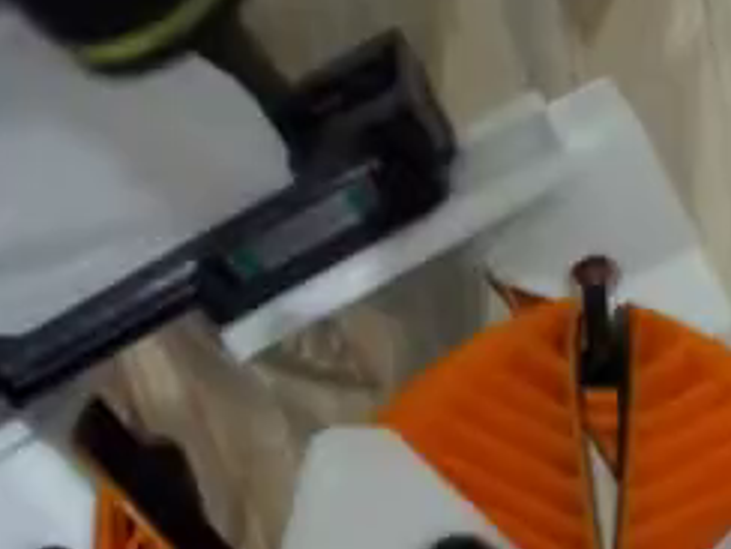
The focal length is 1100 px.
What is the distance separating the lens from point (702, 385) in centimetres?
16.6

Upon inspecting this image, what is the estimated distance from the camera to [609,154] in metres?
0.200

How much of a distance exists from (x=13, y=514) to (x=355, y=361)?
0.201 m

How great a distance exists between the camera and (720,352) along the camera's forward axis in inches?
6.66

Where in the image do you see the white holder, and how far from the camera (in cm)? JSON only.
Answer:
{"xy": [624, 163], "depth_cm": 20.1}

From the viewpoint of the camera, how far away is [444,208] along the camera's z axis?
0.195m

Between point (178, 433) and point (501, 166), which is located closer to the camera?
point (501, 166)

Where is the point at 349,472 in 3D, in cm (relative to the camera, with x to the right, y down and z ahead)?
(-0.2, 2.8, 15.6)

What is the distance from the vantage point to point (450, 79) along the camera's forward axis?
14.88 inches

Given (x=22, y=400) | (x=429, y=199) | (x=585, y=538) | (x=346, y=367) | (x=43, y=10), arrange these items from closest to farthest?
1. (x=43, y=10)
2. (x=585, y=538)
3. (x=429, y=199)
4. (x=22, y=400)
5. (x=346, y=367)

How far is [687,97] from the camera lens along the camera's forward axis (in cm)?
37.1

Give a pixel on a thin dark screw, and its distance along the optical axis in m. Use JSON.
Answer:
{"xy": [594, 322], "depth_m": 0.178}

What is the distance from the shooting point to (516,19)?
0.367 meters

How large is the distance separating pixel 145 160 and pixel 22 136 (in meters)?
0.026

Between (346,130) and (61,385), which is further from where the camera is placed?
(61,385)

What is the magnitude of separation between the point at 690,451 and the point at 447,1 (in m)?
0.240

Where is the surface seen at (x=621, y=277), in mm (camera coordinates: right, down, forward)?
(51, 1, 214)

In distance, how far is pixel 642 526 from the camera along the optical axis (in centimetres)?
14.8
